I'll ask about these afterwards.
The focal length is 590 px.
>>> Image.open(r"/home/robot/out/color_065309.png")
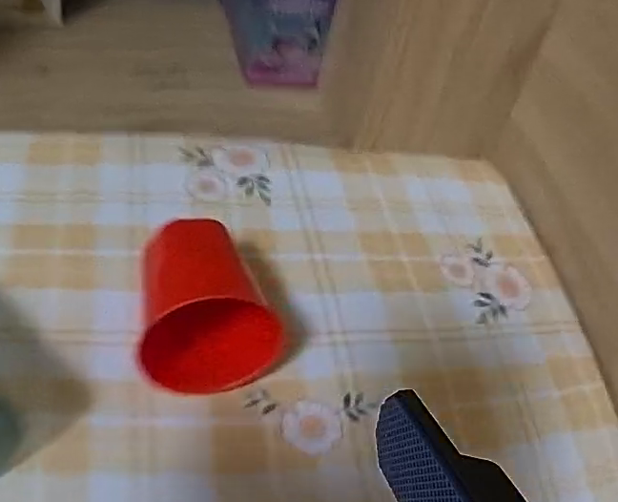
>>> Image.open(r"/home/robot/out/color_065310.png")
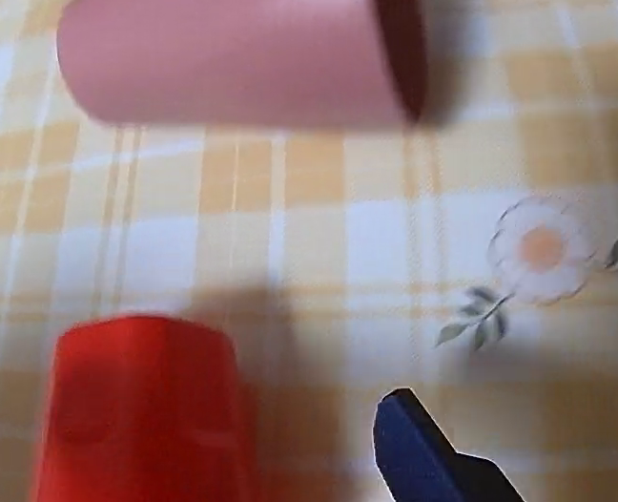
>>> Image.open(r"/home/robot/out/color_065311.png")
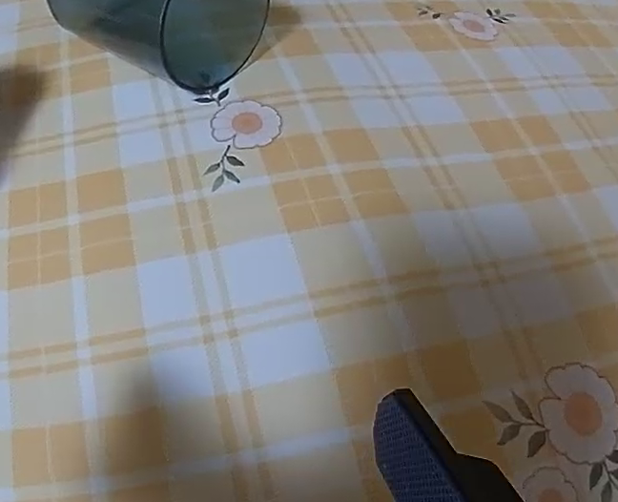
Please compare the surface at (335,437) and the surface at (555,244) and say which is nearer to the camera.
the surface at (335,437)
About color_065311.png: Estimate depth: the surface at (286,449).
175 mm
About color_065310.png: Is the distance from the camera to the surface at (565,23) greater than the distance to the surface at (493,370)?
yes
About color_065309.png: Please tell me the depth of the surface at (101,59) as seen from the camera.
490 mm
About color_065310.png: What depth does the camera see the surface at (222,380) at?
147 mm
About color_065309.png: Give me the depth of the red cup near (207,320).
283 mm
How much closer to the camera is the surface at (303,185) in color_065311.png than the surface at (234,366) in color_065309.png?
42 mm
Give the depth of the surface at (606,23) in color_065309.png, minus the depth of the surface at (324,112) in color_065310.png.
184 mm
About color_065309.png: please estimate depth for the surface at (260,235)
357 mm
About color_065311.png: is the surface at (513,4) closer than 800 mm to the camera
yes
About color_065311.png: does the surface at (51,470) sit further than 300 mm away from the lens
no
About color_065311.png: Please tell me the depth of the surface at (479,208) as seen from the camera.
243 mm
